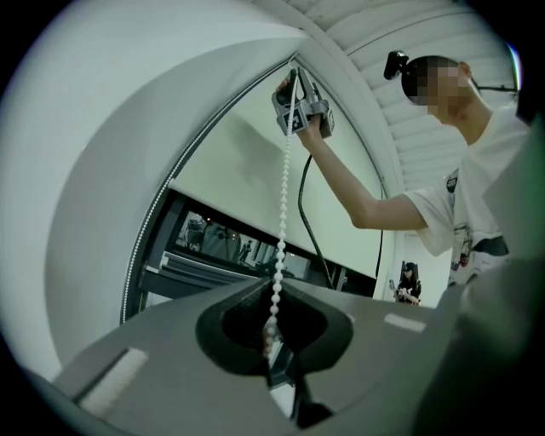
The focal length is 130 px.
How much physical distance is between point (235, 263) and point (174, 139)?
14.05 inches

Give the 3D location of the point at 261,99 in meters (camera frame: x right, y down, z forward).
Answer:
(-0.031, -0.406, 0.352)

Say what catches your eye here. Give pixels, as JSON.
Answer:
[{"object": "bead chain", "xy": [281, 231]}]

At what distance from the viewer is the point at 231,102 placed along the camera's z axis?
29.7 centimetres

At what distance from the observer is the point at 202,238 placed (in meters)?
0.31

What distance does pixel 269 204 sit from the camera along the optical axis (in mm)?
335

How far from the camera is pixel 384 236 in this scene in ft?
3.93

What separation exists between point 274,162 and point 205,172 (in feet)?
0.64

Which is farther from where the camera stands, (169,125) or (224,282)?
(224,282)

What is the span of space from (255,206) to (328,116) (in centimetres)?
29.2

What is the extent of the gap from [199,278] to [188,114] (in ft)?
1.36

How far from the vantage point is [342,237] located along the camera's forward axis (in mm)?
557

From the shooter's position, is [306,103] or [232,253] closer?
[306,103]

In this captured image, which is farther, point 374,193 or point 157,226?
point 374,193

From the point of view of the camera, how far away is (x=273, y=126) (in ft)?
1.21

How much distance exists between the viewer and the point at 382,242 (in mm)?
1129

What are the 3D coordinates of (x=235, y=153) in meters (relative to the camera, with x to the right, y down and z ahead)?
(-0.086, -0.155, 0.290)

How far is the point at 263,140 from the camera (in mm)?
342
